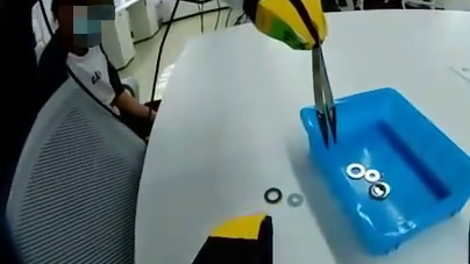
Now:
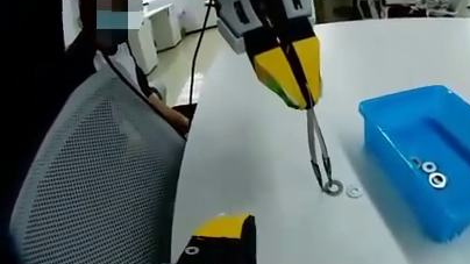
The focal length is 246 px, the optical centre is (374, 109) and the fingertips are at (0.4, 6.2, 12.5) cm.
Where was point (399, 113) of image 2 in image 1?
[348, 117]
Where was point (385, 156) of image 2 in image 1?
[325, 164]
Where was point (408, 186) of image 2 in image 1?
[346, 197]
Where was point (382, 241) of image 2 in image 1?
[319, 252]
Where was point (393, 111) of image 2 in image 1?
[341, 115]
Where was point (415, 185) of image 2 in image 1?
[348, 199]
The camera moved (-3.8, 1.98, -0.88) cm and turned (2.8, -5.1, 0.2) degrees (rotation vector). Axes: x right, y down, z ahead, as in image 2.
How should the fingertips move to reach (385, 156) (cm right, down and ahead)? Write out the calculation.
Match in image 1: (325, 164)
Lens distortion: small
Corrected for the turn = (325, 164) rotated by (-2.8, 5.1, -0.2) degrees = (347, 176)
Shift in x = 347 − 385 = -38 px
Pixels from centre = 347 − 374 = -27 px
Depth = (focal length × move right − pixels from centre × move ahead) ÷ shift = (246 × (-3.8) − (-27) × (-0.88)) ÷ (-38) = (-934.8 − 23.76) ÷ (-38) = -958.56 ÷ (-38) = 25.2 cm
Right of the camera = (x − centre x) × depth ÷ focal length = (385 − 374) × 25.2 ÷ 246 = 1.1 cm
Down from the camera = (y − centre y) × depth ÷ focal length = (156 − 109) × 25.2 ÷ 246 = 4.8 cm
Offset = (right, down, depth) − fingertips = (1.1, 4.8, 25.2) − (0.4, 6.2, 12.5) = (0.7, -1.4, 12.7) cm
Would the fingertips close on that exact spot? no
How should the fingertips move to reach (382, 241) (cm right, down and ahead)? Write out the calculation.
Match in image 1: (319, 252)
Lens distortion: too large to triangulate
Estimated depth ≈ 18.7 cm
Right of the camera ≈ 0.7 cm
Down from the camera ≈ 11.2 cm
Offset = (right, down, depth) − fingertips = (0.7, 11.2, 18.7) − (0.4, 6.2, 12.5) = (0.3, 5.0, 6.2) cm
Would the fingertips close on that exact spot? no
